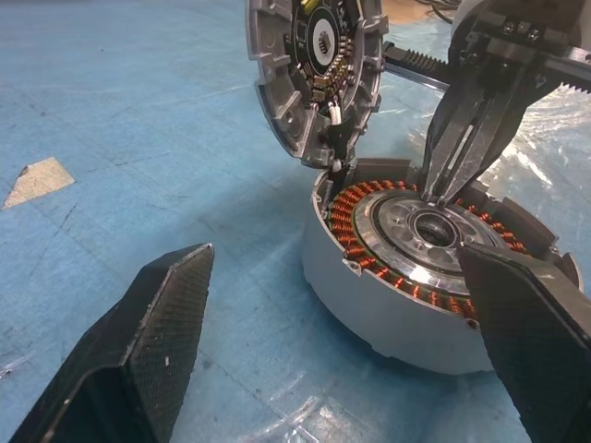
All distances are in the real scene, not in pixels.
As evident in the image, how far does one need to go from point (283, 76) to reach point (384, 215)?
0.185 ft

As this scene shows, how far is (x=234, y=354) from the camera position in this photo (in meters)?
0.103

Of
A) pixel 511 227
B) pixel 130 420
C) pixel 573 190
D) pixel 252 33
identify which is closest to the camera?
pixel 130 420

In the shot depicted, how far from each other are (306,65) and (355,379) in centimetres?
9.6

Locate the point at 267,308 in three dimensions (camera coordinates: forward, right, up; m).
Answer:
(0.117, -0.009, -0.028)

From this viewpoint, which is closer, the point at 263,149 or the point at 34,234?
the point at 34,234

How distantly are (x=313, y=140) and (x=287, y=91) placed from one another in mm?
20

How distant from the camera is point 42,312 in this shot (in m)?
0.104

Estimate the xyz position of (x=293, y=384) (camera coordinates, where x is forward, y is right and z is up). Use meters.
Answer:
(0.100, -0.001, -0.045)

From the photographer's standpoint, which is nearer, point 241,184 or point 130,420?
point 130,420

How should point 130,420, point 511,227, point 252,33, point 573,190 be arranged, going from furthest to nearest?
1. point 573,190
2. point 511,227
3. point 252,33
4. point 130,420

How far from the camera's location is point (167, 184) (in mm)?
160

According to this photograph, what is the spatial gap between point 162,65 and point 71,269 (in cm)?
20.5

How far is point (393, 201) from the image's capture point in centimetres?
13.2

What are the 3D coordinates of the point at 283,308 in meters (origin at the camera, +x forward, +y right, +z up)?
(0.119, -0.004, -0.028)

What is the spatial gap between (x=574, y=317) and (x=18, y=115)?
23.6cm

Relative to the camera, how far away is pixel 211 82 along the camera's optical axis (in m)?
0.261

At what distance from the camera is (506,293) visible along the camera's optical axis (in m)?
0.075

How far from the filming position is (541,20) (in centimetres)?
13.7

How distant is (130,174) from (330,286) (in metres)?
0.106

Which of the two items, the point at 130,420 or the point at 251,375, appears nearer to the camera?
the point at 130,420

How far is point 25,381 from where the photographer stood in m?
0.089

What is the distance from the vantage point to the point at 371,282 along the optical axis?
0.324 ft
